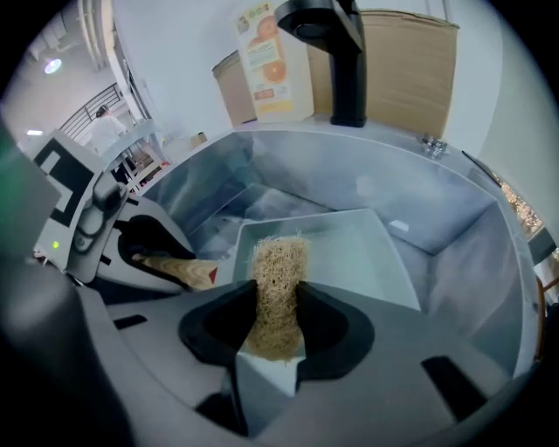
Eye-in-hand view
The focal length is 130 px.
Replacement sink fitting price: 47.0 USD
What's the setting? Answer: A sink in an indoor workspace
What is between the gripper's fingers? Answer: A tan, fibrous scrubber
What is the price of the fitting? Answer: 47.0 USD
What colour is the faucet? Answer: The faucet is black.
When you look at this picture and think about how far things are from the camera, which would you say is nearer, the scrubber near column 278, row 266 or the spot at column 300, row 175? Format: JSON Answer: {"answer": "scrubber near column 278, row 266"}
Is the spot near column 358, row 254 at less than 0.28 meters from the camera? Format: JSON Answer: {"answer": true}
